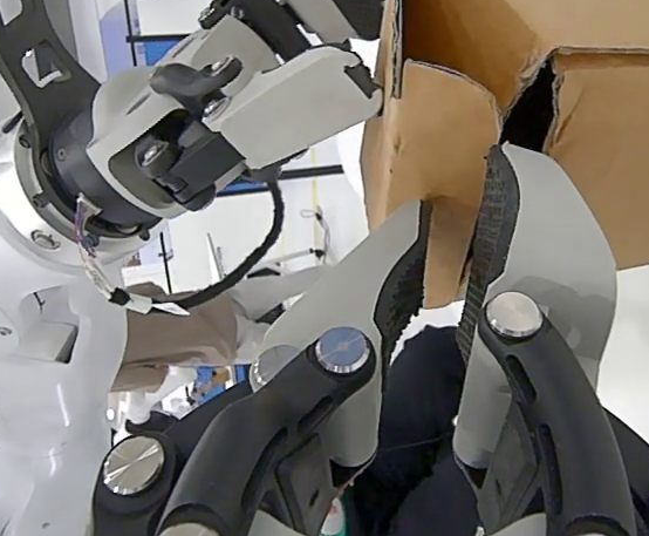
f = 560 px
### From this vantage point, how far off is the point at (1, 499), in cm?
44.7cm

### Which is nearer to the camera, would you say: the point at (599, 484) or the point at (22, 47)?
The point at (599, 484)

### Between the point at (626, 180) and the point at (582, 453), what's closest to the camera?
The point at (582, 453)

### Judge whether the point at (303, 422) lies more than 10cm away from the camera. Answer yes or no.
No

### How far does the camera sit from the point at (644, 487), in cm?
7.2cm

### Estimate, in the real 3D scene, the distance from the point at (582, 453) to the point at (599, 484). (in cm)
0.4cm

